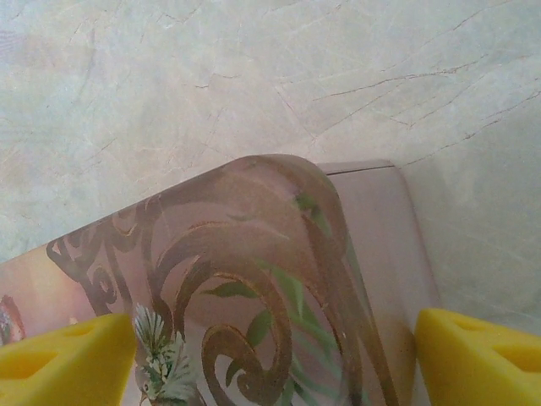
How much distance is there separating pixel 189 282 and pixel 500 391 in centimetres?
6.6

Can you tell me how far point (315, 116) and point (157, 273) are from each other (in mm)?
98

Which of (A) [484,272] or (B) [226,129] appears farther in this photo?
(B) [226,129]

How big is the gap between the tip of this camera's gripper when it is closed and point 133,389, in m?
0.047

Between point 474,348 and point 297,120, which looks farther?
point 297,120

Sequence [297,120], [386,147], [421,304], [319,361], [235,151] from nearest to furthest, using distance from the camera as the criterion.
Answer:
[319,361]
[421,304]
[386,147]
[297,120]
[235,151]

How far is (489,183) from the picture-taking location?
0.375 ft

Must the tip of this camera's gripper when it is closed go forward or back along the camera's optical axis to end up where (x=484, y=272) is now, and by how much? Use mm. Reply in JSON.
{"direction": "forward", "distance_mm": 26}

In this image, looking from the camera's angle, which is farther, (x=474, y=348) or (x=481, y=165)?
(x=481, y=165)

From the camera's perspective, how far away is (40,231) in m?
0.332

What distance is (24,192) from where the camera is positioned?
0.342 meters

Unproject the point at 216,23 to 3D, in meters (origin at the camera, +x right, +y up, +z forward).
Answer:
(-0.026, 0.094, 0.172)

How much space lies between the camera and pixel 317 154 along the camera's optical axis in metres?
0.150

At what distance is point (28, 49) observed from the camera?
29.6cm

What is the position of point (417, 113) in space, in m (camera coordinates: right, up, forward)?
(0.057, 0.034, 0.124)

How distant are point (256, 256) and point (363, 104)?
9.5cm

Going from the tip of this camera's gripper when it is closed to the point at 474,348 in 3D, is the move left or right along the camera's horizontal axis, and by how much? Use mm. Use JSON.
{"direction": "right", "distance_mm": 42}

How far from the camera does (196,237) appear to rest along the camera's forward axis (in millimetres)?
76

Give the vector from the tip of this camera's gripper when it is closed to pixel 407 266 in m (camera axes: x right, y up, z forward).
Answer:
(0.042, 0.016, 0.009)

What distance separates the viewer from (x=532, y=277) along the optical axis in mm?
111

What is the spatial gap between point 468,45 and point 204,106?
4.97 inches

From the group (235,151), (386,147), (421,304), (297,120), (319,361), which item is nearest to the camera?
(319,361)

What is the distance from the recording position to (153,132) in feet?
0.695

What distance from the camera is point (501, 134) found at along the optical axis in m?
0.110

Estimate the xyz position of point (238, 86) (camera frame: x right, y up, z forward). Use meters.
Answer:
(-0.014, 0.060, 0.169)

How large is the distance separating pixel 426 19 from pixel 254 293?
4.56 inches

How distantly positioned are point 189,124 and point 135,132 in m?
0.053
